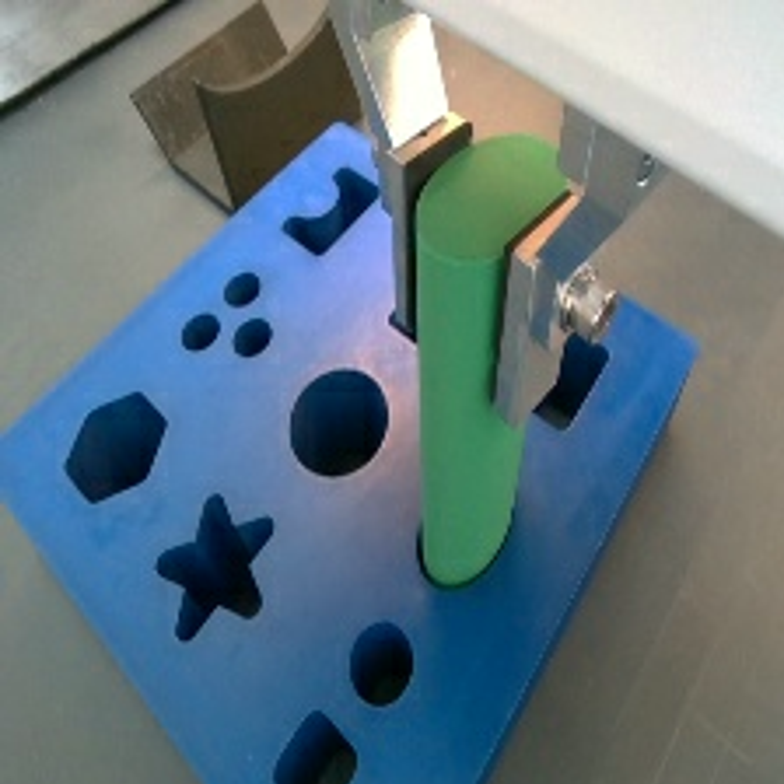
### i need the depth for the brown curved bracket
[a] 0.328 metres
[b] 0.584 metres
a

